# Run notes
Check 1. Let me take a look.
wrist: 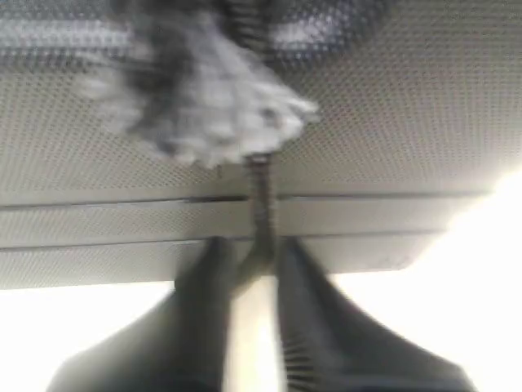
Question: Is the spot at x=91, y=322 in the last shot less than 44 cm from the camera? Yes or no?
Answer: Yes

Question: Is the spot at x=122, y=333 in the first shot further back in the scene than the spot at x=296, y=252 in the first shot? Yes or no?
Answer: No

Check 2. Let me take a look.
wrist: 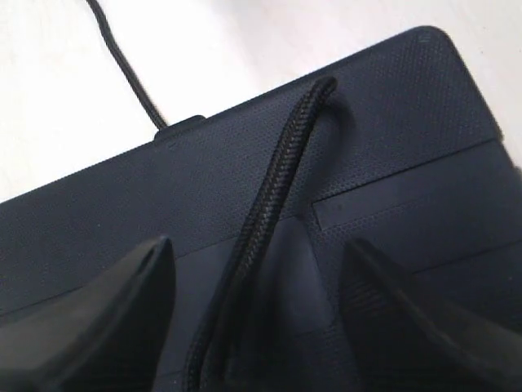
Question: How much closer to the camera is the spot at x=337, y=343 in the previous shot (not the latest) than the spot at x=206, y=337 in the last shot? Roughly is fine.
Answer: 9 cm

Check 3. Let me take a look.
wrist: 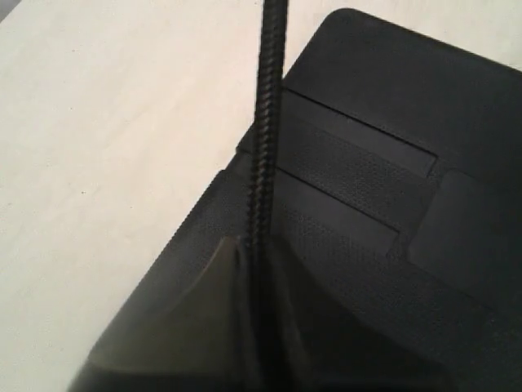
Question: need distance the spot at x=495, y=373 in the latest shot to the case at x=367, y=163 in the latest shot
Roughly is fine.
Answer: 8 cm

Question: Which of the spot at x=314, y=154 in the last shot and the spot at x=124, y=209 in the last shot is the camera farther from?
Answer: The spot at x=124, y=209 in the last shot

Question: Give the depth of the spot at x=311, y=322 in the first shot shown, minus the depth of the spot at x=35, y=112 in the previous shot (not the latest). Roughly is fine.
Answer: -25 cm

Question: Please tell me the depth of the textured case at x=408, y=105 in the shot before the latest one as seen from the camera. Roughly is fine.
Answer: 16 cm

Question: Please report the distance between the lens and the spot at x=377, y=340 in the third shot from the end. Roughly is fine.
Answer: 7 cm

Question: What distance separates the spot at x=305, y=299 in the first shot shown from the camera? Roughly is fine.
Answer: 8 cm

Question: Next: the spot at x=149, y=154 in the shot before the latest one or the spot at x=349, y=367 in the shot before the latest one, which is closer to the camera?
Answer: The spot at x=349, y=367 in the shot before the latest one

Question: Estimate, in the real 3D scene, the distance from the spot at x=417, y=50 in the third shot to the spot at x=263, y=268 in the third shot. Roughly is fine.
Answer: 14 cm

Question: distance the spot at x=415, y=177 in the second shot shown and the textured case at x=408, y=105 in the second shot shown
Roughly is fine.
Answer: 3 cm

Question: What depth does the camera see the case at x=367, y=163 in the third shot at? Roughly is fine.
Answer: 16 cm

